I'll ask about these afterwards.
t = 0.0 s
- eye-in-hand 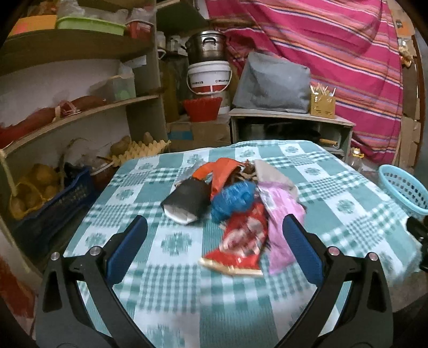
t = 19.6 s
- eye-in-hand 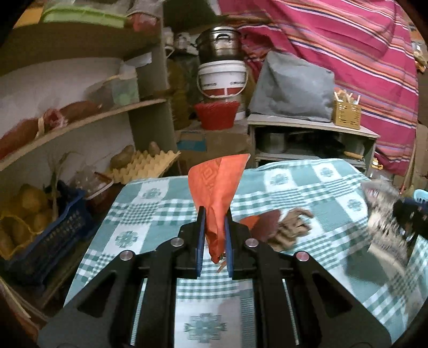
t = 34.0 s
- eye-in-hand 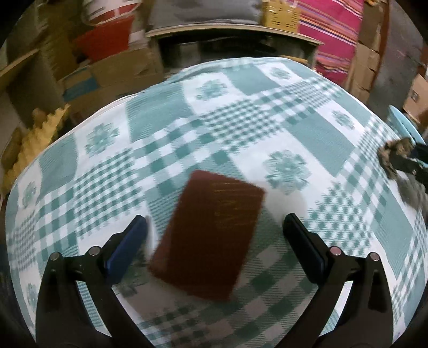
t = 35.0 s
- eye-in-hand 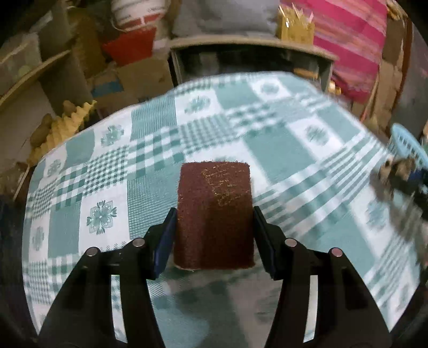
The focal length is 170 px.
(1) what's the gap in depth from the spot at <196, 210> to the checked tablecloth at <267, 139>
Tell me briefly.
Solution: Estimated 10.0 cm.
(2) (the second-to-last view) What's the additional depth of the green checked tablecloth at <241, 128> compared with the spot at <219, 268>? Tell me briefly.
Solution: Around 8.2 cm deeper.
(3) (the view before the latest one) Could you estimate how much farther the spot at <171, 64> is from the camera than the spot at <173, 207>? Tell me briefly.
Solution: Looks like 47.5 cm.
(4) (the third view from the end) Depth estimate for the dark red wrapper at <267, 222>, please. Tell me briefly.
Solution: About 22.6 cm.
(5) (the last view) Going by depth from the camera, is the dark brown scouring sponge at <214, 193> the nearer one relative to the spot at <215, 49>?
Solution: yes
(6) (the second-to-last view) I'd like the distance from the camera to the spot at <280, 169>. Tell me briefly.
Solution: About 13.6 cm from the camera.
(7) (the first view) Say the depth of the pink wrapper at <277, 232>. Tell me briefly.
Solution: Roughly 17.4 cm.
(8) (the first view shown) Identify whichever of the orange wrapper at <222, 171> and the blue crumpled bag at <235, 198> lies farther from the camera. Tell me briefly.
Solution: The more distant is the orange wrapper.
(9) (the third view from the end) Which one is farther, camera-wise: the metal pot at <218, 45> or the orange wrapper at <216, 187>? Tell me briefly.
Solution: The metal pot, I'd say.
